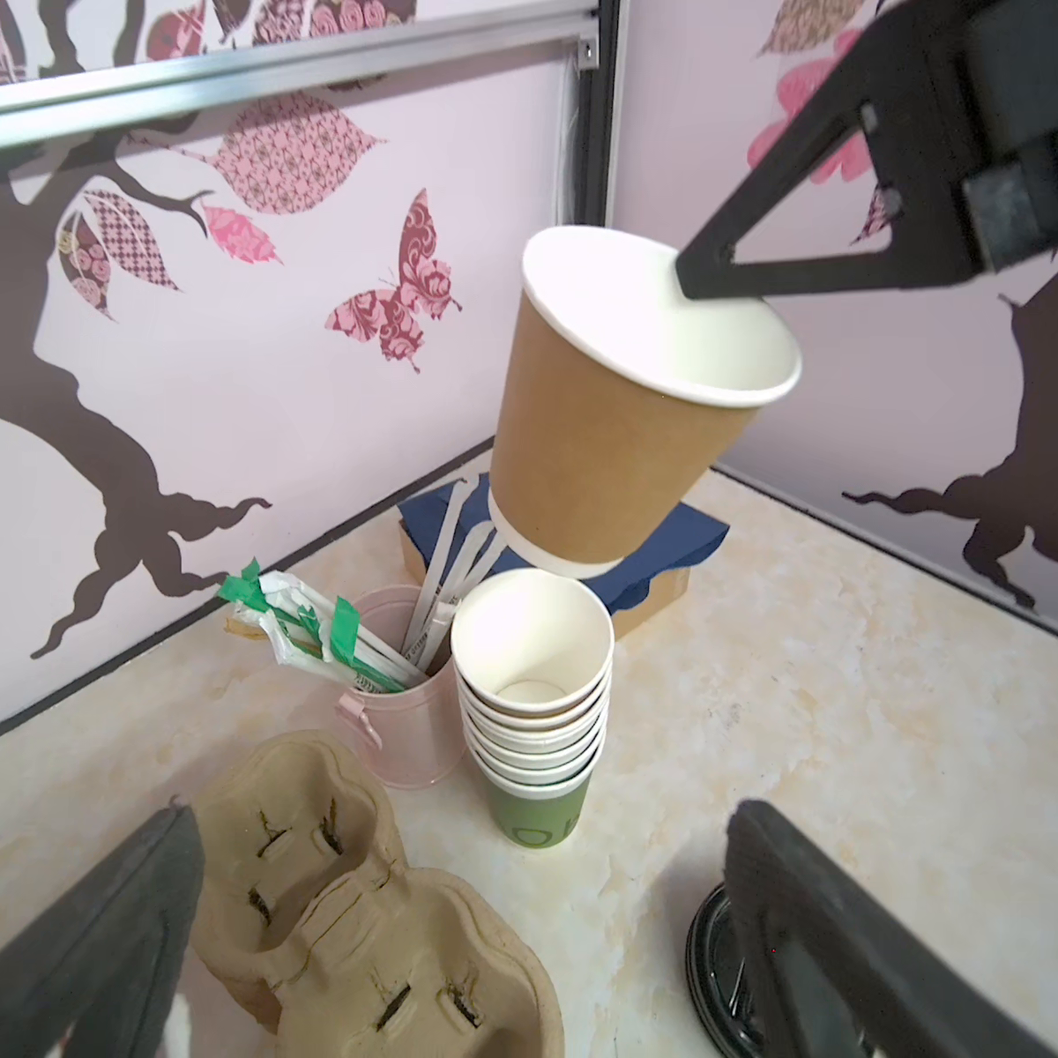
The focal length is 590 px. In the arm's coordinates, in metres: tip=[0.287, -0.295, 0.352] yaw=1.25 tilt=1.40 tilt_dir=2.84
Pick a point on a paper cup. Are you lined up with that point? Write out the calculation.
Paper cup: at (643, 376)
Spot straight below the gripper: below the picture
Gap right in the picture ≈ 0.052 m
Gap up in the picture ≈ 0.095 m
Picture right, in the arm's axes = (cos(yaw), sin(yaw)) = (cos(1.25), sin(1.25)) = (0.315, 0.949)
Picture up, in the arm's axes = (-sin(yaw), cos(yaw)) = (-0.949, 0.315)
Move = gap right × picture right + gap up × picture up = 0.052 × (0.315, 0.949) + 0.095 × (-0.949, 0.315) = (-0.074, 0.079) m
New position = tip + move = (0.287, -0.295) + (-0.074, 0.079) = (0.213, -0.216) m
Distance to move = √((-0.074)² + 0.079²) = 0.108 m
Lined up (within 0.02 m)? 0.108 ≥ 0.02, so no
